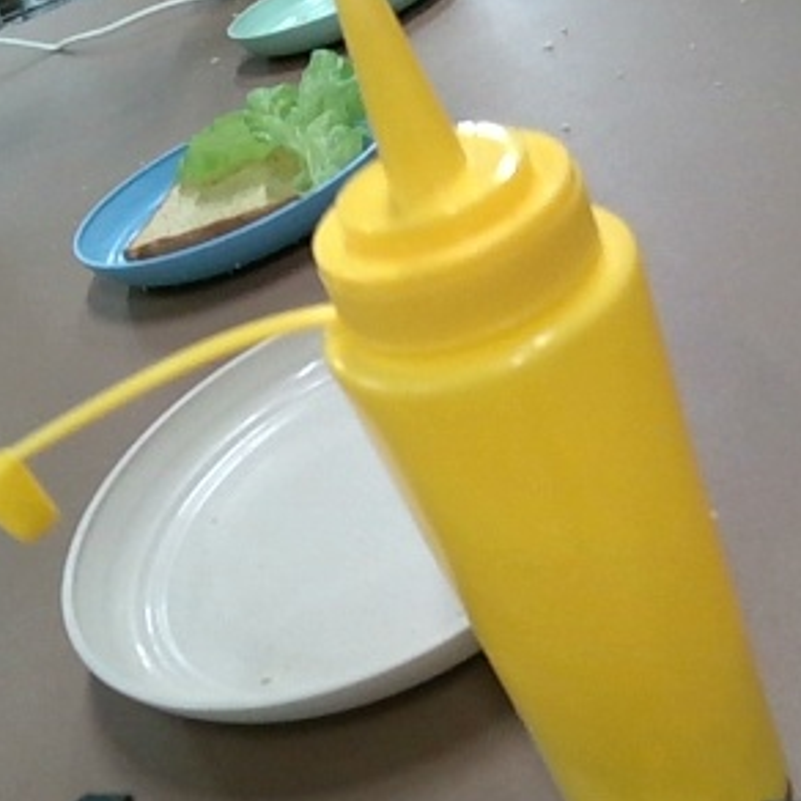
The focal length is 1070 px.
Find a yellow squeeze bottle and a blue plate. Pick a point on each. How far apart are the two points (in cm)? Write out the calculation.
Yellow squeeze bottle: at (495, 336), depth ~ 13.5 cm
Blue plate: at (116, 220), depth ~ 62.0 cm
Gap across the image ~ 26.3 cm
Depth gap = 62.0 - 13.5 = 48.5 cm
Straight-line distance = sqrt(gap across the image**2 + depth gap**2) = sqrt(26.3**2 + 48.5**2) = 55.2 cm
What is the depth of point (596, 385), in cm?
14.2
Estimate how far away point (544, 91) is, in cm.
60.3
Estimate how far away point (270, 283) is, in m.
0.52
